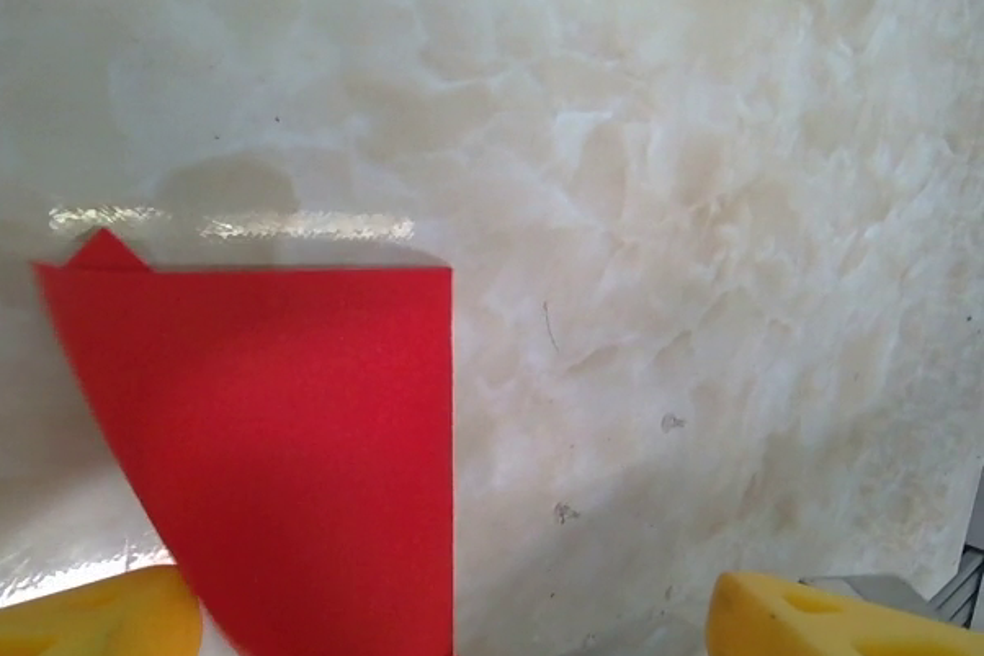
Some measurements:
### How far ahead of the fingertips is the red paper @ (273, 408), measured along the gripper's pointing direction?
a. 2.1 cm b. 6.3 cm c. 3.6 cm
c.

### Would the gripper have to move left or right to meet the red paper?
a. left b. right
a.

